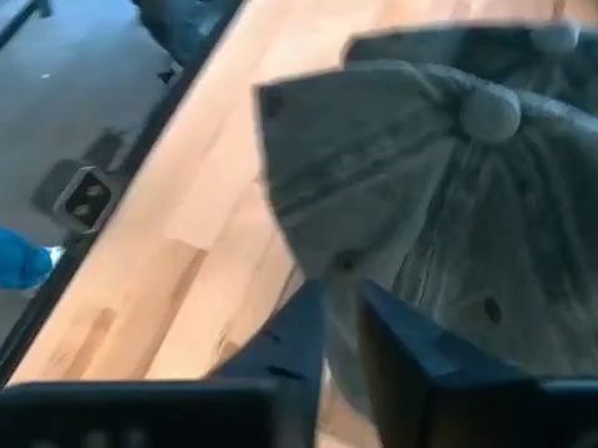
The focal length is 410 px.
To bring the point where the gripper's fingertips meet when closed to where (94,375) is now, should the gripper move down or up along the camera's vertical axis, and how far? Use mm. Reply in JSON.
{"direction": "down", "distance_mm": 90}

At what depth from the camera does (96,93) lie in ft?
5.155

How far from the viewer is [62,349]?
0.977 ft

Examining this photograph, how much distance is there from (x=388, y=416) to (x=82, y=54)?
6.530 feet

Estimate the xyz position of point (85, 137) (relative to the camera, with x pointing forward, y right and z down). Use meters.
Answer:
(1.484, -0.787, -0.320)

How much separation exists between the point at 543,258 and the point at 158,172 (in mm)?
313

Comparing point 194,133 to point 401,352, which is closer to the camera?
point 401,352

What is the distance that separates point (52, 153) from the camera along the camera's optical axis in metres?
1.471

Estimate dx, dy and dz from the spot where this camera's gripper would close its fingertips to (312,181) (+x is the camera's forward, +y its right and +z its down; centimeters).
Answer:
(2.5, -0.8, -3.3)

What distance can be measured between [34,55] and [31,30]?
168 millimetres

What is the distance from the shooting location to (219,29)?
425 millimetres

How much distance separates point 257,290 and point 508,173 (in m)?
0.218

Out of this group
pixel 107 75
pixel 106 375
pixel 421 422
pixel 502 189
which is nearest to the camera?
pixel 421 422

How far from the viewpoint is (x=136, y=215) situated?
339 millimetres

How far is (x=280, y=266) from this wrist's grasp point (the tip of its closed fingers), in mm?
203

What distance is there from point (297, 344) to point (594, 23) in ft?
1.572

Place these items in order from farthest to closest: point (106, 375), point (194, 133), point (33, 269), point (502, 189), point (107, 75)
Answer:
1. point (107, 75)
2. point (33, 269)
3. point (194, 133)
4. point (106, 375)
5. point (502, 189)

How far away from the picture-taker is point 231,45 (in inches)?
16.24

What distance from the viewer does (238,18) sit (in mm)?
430

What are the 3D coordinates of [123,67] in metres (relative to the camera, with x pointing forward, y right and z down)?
(1.614, -0.703, -0.629)

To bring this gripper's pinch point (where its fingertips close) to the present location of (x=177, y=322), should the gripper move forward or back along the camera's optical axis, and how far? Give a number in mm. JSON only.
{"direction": "forward", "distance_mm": 190}

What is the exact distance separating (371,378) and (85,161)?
29.3 centimetres

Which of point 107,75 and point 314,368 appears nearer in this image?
point 314,368

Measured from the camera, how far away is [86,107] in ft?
5.071

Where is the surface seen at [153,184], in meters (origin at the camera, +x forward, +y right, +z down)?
(0.350, -0.126, -0.034)

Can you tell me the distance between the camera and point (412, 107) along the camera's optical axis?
12.0 cm

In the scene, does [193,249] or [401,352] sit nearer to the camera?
[401,352]
